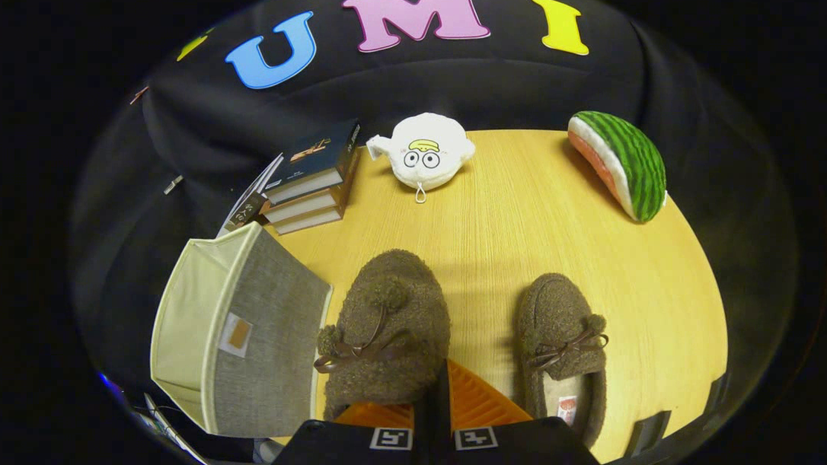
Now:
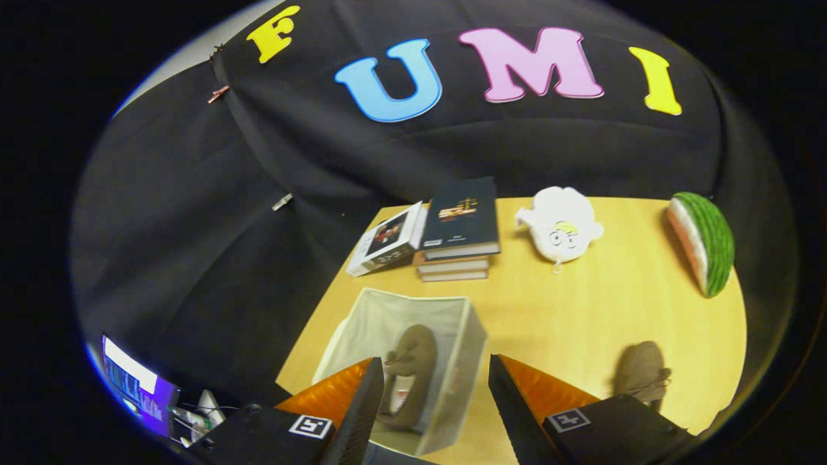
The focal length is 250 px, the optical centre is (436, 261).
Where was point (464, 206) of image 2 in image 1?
[316, 146]
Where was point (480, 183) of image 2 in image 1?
[342, 126]
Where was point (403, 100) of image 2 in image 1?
[279, 65]
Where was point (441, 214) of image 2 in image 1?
[293, 158]
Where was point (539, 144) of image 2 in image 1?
[415, 85]
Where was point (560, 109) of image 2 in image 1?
[442, 53]
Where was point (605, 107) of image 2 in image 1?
[495, 48]
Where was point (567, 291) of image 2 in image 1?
[433, 221]
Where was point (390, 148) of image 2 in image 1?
[266, 110]
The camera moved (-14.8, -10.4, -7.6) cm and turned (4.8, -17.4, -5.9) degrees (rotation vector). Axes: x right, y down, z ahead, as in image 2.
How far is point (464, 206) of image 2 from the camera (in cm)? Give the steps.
Same point in image 1: (316, 146)
Lens distortion: too large to triangulate
Estimated depth ~ 58.8 cm
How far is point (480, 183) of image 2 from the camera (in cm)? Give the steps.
Same point in image 1: (342, 126)
Lens distortion: too large to triangulate
Estimated depth ~ 64.4 cm
